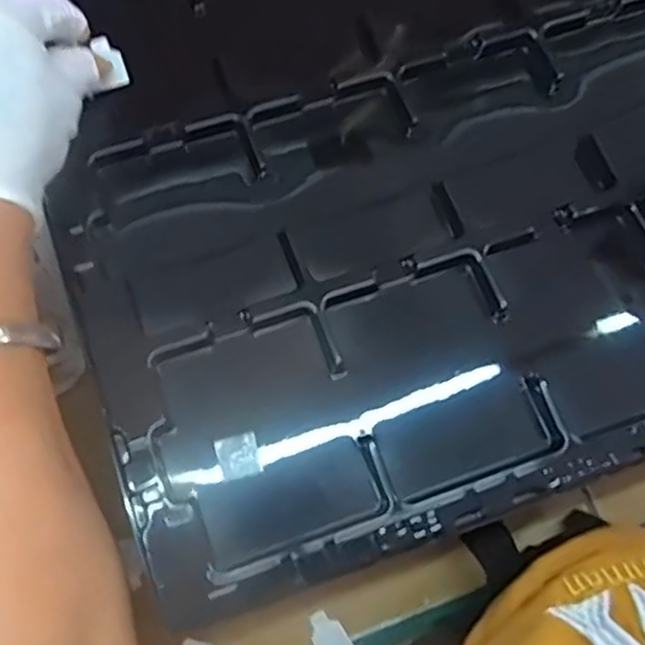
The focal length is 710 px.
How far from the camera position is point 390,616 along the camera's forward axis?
1.276 feet

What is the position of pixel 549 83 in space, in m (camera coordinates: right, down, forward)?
(0.116, -0.125, 0.382)

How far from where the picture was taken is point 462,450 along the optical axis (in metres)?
0.45

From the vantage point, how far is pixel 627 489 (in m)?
0.43

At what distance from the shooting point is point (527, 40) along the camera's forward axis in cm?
37.8

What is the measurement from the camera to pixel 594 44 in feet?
1.36

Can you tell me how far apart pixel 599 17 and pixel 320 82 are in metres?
0.18

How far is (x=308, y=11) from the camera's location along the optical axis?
466 millimetres

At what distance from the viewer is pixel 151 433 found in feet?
0.97

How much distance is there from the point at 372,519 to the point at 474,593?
126 mm

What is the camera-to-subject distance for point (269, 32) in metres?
0.48

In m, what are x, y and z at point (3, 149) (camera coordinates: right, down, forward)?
(-0.122, -0.065, 0.256)

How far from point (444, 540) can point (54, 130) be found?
289mm

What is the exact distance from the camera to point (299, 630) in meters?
0.38

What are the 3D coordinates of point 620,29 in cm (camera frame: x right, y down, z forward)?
(16.1, -16.2, 40.7)
